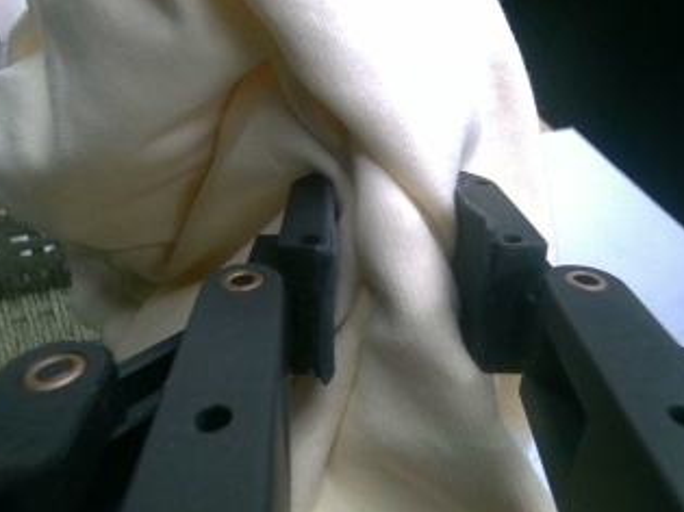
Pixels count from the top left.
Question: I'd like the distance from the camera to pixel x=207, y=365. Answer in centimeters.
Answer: Approximately 6.1 cm.

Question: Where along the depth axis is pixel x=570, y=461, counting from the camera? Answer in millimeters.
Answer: Approximately 71 mm.

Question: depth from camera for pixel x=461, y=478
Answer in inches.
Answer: Approximately 3.6 in.

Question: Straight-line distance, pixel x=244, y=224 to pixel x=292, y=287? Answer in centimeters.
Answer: Approximately 4.2 cm.

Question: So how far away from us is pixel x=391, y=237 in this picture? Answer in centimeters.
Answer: Approximately 9.1 cm.

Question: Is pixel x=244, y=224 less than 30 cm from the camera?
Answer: Yes.

